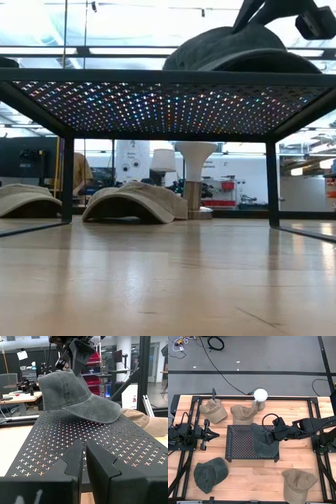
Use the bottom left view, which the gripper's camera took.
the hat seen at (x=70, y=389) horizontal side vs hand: left
